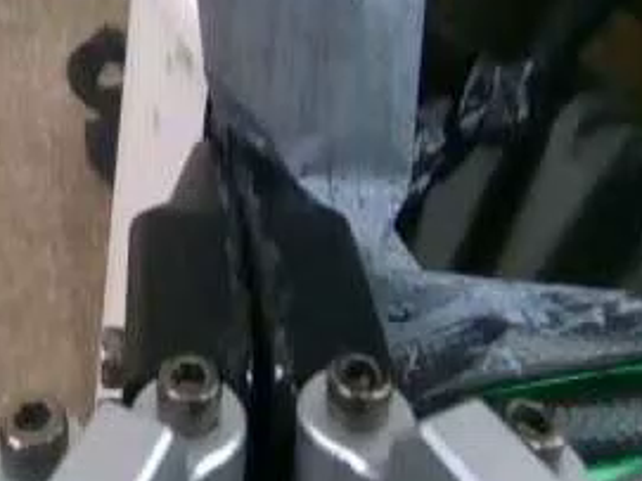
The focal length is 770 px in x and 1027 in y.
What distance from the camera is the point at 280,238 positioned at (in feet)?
0.382

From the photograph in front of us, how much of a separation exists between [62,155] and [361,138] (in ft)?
1.265

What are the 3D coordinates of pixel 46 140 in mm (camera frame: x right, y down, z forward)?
(-177, -48, 478)

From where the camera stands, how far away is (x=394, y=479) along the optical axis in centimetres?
8.7

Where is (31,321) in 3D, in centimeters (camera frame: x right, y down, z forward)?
(-16.2, 3.5, 41.6)

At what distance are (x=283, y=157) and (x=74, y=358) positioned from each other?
31.6cm

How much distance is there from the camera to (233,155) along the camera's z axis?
130mm

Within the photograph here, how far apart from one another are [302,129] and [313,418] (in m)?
0.050

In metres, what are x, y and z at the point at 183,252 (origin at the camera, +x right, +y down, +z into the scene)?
(-0.020, 0.001, 0.112)

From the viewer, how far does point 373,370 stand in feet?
0.319

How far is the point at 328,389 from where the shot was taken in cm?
9.5

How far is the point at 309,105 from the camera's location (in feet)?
0.426

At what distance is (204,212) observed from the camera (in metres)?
0.121

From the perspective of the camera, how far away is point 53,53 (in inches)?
20.25

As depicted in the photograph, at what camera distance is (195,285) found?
107mm
